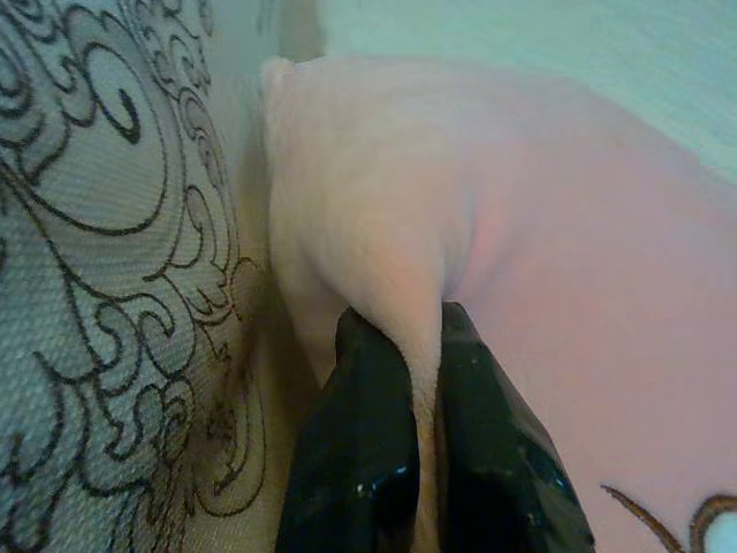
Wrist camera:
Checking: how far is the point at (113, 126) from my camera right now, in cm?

9.1 cm

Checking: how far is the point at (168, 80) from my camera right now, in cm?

12.0 cm

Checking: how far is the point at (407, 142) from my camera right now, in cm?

11.8 cm

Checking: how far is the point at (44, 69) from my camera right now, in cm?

7.7 cm

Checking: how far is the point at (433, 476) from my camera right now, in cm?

6.7 cm

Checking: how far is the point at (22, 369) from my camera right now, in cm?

6.7 cm

